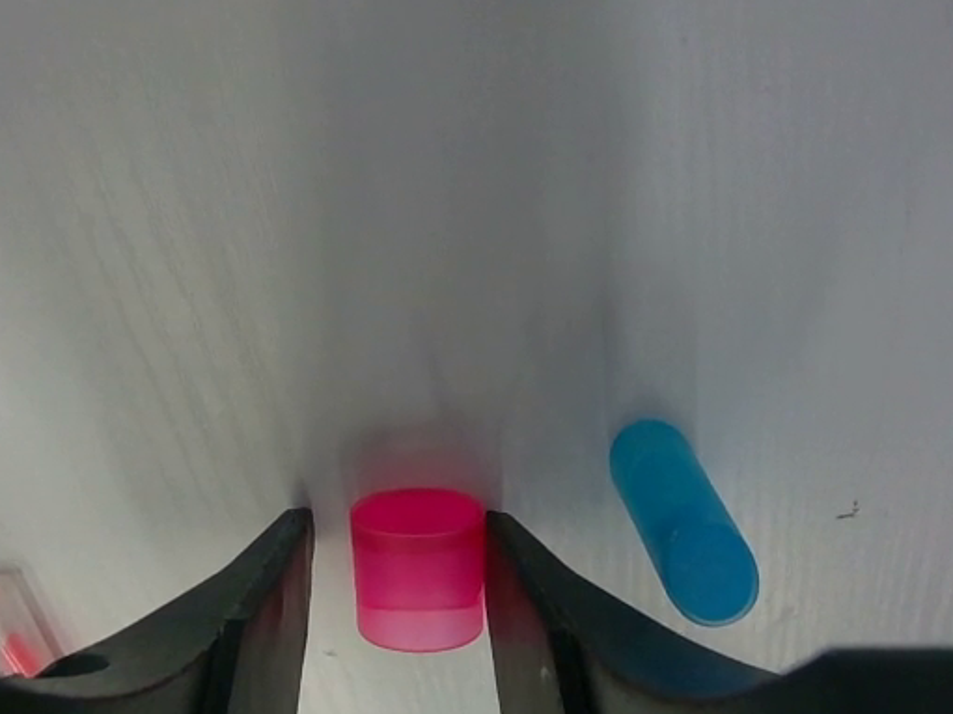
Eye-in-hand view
Q: Which is nearer the gripper, the blue cap @ [683, 519] or the pink cap @ [416, 573]?
A: the pink cap
